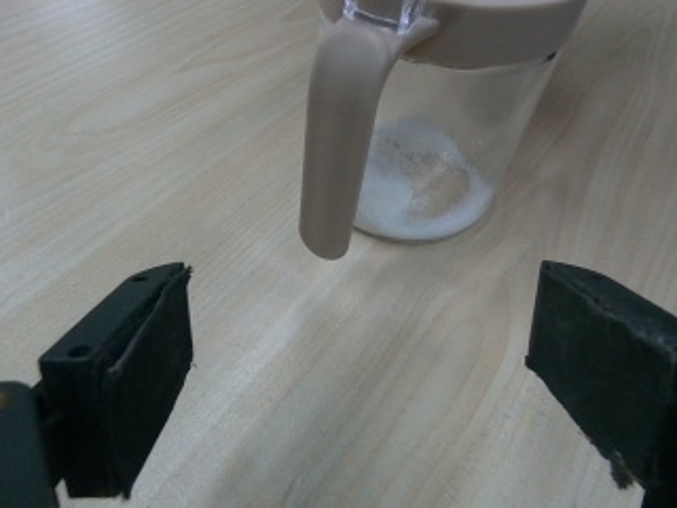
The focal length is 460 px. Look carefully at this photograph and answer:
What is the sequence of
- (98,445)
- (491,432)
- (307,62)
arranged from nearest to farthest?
(98,445) → (491,432) → (307,62)

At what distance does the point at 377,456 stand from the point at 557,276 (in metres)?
0.076

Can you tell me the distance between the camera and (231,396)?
0.459 feet

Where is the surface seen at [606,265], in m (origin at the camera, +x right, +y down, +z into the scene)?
(0.107, 0.005, 0.185)

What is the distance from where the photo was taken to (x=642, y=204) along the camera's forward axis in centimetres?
21.0

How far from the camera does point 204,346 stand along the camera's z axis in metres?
0.150

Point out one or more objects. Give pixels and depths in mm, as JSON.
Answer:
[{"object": "beige handle", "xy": [333, 136], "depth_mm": 114}]

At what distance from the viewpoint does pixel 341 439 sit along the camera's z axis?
0.442 ft

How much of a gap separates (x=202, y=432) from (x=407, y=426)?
0.061 meters

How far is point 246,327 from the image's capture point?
0.509 ft

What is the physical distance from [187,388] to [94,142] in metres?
0.131

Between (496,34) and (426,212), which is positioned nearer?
(496,34)

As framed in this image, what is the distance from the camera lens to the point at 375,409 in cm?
14.1

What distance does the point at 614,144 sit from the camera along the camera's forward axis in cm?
23.7

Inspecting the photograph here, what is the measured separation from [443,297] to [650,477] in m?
0.102

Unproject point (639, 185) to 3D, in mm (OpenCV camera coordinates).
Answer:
(142, -32, 218)

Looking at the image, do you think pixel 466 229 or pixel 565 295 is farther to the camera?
pixel 466 229

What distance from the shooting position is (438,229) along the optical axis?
18.1cm
